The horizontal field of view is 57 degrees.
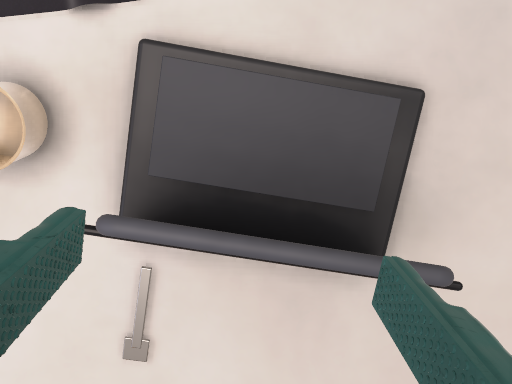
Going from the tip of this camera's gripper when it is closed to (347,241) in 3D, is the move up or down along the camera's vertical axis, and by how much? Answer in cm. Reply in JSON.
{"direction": "down", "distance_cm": 3.3}

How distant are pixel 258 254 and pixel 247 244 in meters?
0.011

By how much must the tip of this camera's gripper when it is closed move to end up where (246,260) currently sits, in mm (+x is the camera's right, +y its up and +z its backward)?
(-3, -61, -414)

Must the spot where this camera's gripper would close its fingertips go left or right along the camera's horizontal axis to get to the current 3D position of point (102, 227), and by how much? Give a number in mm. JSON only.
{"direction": "left", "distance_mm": 100}

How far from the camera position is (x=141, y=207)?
575 millimetres

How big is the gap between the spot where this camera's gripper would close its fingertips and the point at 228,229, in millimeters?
380

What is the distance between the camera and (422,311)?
0.535ft

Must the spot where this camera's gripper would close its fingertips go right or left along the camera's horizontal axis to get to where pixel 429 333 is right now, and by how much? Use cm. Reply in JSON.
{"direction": "right", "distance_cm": 6.7}

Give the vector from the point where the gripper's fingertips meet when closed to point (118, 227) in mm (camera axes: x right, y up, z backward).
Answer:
(-87, 4, -127)

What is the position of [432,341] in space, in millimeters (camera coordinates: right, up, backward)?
(57, -48, -153)

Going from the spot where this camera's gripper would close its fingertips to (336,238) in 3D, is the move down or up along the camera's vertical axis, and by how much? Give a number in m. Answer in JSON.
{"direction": "down", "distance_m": 0.029}

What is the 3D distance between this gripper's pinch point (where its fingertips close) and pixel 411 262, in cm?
19.5

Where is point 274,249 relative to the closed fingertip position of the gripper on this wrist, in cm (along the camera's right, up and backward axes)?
(2.3, -1.3, -13.5)

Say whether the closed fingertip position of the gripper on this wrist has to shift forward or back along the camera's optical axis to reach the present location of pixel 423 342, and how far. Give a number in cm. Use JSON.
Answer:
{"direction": "back", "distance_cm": 4.9}

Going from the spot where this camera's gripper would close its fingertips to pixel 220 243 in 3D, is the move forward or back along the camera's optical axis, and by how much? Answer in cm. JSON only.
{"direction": "forward", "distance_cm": 13.2}

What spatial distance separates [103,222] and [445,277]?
25.3cm

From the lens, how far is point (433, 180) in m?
0.603

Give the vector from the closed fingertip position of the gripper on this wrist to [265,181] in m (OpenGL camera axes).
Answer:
(0.021, 0.042, -0.363)

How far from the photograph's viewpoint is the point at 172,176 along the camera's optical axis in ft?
1.851
